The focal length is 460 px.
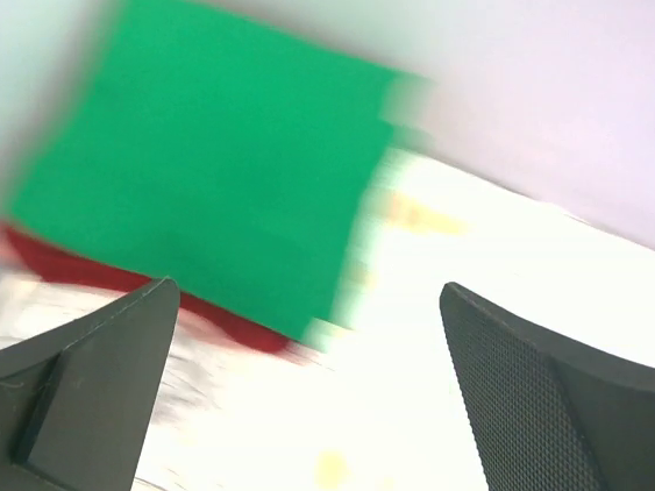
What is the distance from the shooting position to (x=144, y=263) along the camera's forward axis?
29.2 centimetres

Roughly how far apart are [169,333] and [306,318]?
151mm

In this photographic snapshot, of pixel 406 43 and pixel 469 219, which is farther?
pixel 469 219

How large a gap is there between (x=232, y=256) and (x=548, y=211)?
0.283 m

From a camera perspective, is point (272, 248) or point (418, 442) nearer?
point (272, 248)

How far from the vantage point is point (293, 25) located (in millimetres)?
334

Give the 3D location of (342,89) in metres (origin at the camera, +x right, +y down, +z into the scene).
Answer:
(0.011, -0.114, 0.330)

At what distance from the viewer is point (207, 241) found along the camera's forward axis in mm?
296

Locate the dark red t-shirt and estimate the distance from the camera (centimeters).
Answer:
(76, 261), 30.1 centimeters

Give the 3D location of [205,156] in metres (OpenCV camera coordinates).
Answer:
(-0.085, -0.062, 0.313)

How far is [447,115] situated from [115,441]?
333 mm

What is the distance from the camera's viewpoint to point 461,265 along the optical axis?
0.378 meters

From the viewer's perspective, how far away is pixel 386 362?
0.344m

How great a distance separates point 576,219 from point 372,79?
0.739 feet

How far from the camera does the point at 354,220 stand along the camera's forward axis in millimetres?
310

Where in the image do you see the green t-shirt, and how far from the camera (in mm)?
(215,176), 310 mm

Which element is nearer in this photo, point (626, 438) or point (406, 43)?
point (626, 438)

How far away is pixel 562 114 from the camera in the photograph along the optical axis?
324 mm

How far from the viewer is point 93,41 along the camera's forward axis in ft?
1.176
